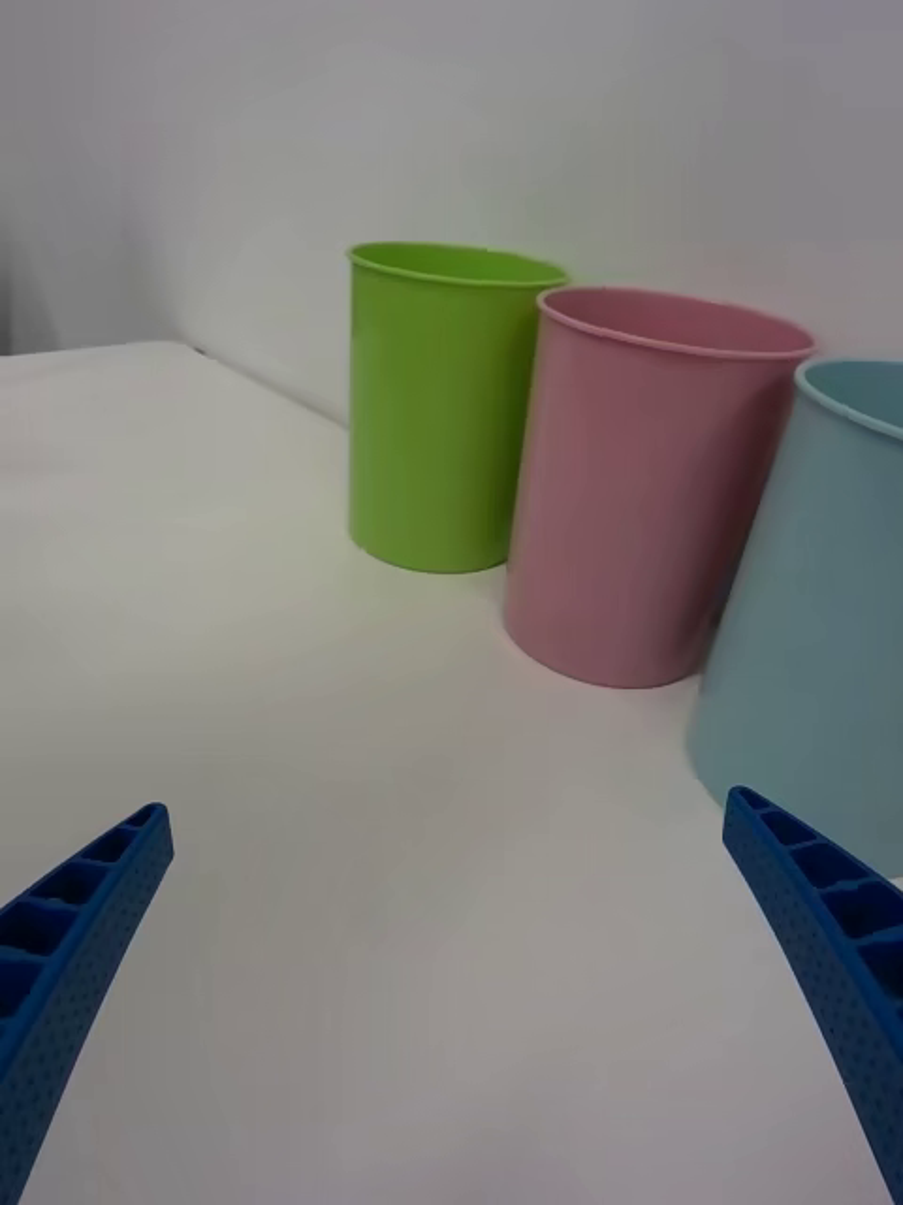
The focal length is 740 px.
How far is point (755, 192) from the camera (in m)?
0.461
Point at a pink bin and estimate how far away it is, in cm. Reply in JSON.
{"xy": [648, 458], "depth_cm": 40.3}
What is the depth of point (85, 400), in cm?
84.4
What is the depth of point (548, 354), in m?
0.425
